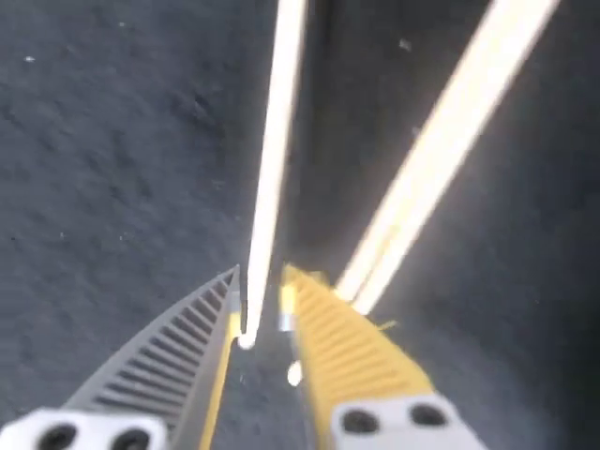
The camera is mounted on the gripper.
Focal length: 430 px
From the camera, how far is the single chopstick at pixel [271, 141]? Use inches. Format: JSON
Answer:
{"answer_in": 5.3}
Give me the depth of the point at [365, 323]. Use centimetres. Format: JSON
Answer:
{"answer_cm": 10.2}
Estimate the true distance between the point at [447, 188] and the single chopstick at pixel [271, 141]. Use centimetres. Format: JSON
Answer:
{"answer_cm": 5.6}
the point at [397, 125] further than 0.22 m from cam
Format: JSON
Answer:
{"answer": false}
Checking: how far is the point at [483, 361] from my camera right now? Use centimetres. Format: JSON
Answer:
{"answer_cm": 14.4}
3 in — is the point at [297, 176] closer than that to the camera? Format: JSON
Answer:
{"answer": false}
